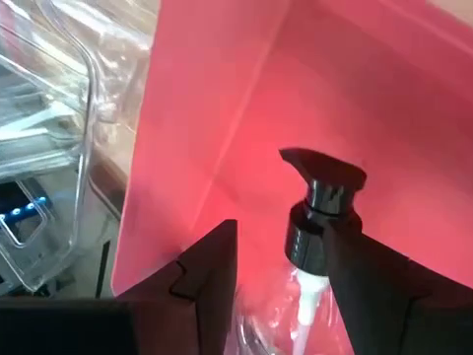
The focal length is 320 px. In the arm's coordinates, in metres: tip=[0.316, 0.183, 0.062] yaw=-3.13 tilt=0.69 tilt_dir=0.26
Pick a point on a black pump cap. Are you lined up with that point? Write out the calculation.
Black pump cap: pixel (323, 187)
Spot straight below the gripper: (301, 219)
Gap right in the image ~ 0.005 m
Gap up in the image ~ 0.014 m
Image right, in the arm's axes = (cos(yaw), sin(yaw)) = (cos(-3.13), sin(-3.13)) = (-1.000, -0.012)
Image up, in the arm's axes = (-sin(yaw), cos(yaw)) = (0.012, -1.000)
Move = gap right * image right + gap up * image up = 0.005 * (-1.000, -0.012) + 0.014 * (0.012, -1.000) = (-0.005, -0.014) m
Goal = tip + move = (0.316, 0.183) + (-0.005, -0.014) = (0.311, 0.169) m
Length of the move = sqrt((-0.005)**2 + (-0.014)**2) = 0.015 m
Lined up (within 0.02 m)? 0.015 < 0.02, so yes
